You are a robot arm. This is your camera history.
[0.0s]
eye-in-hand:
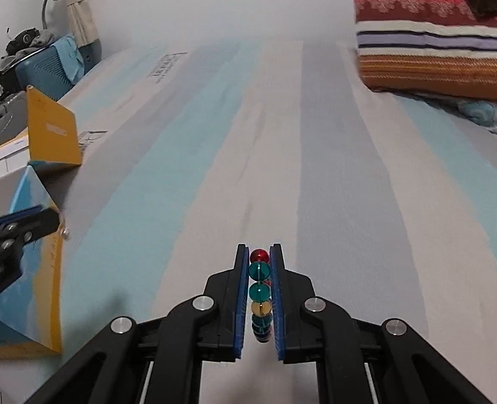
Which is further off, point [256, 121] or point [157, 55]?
Point [157, 55].
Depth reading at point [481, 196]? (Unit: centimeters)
Approximately 32.5 centimeters.
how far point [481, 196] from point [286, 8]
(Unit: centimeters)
Approximately 103.2 centimeters.
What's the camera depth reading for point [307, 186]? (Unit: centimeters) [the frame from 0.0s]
Approximately 38.2 centimeters.
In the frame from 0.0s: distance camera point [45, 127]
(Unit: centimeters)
Approximately 32.7 centimeters.
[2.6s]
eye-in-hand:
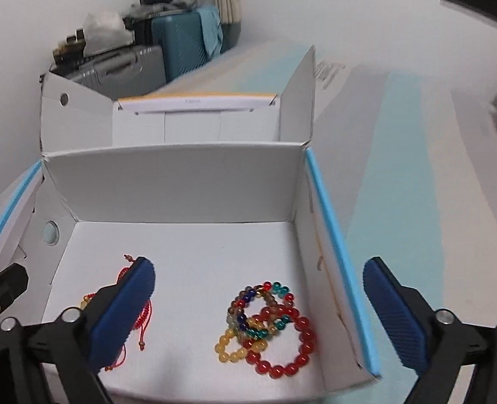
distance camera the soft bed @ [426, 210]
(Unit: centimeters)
Approximately 36.8 centimeters.
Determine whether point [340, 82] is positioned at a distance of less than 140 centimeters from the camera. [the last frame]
Yes.
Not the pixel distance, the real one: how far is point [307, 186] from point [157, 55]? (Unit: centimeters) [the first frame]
Approximately 99.5 centimeters.
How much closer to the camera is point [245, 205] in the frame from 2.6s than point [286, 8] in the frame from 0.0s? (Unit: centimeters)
56.5 centimeters.
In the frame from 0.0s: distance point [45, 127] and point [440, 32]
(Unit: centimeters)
Approximately 96.0 centimeters.
